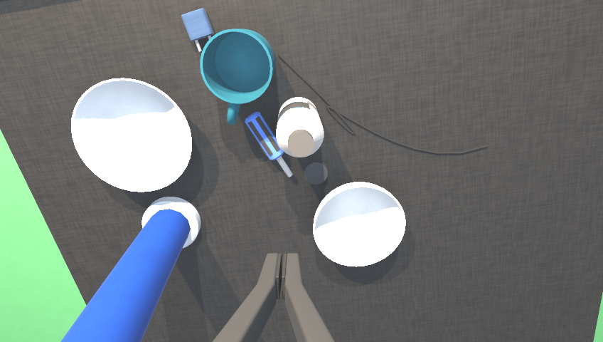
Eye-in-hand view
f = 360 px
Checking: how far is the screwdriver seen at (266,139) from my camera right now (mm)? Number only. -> 518
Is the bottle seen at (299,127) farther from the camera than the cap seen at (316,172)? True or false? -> false
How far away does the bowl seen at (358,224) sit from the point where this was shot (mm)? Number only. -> 601
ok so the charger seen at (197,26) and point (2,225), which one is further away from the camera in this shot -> point (2,225)
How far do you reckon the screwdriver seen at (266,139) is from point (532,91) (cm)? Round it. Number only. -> 40
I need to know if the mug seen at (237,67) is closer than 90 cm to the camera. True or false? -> true
